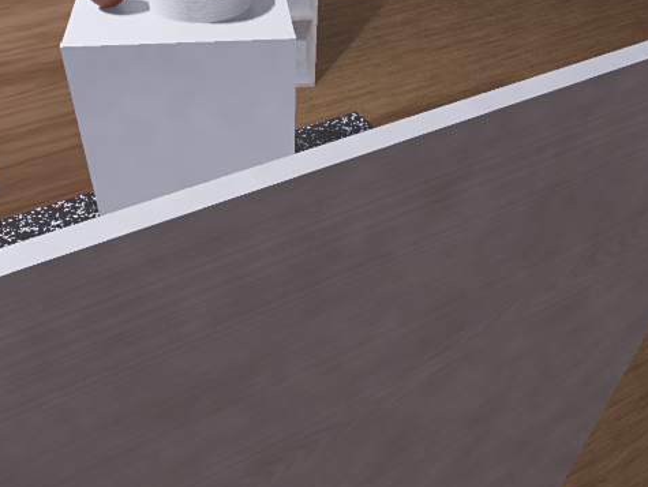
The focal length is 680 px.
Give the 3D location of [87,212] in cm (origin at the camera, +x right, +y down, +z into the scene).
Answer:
(-38.6, -5.1, 108.7)

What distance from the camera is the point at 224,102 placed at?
628 mm

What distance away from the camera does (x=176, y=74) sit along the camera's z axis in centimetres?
60.1

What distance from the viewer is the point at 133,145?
0.644 m

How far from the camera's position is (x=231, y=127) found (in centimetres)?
64.7

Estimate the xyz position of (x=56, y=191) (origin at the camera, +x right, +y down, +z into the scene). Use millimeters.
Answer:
(-606, -118, 1503)

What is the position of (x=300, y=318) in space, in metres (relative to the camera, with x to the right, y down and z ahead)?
(-0.017, 0.053, 0.477)

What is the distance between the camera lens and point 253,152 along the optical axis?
2.195 ft

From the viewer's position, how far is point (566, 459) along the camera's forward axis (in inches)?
43.58

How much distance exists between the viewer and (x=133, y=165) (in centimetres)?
66.0

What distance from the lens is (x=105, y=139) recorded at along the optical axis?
0.636 m

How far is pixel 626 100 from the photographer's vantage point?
1.755 feet
